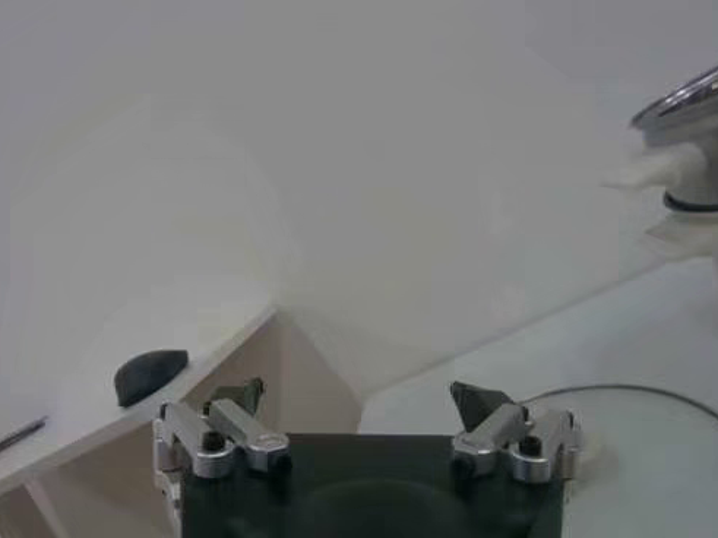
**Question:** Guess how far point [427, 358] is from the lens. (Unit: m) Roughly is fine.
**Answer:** 0.75 meters or so.

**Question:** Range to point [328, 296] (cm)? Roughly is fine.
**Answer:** It's 75 centimeters away.

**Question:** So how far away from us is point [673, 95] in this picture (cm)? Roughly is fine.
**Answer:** Around 45 centimeters.

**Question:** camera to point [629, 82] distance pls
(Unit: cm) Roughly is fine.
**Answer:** Somewhere near 61 centimeters.

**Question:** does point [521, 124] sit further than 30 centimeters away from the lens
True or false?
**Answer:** True

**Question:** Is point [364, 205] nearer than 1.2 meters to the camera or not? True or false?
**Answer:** True

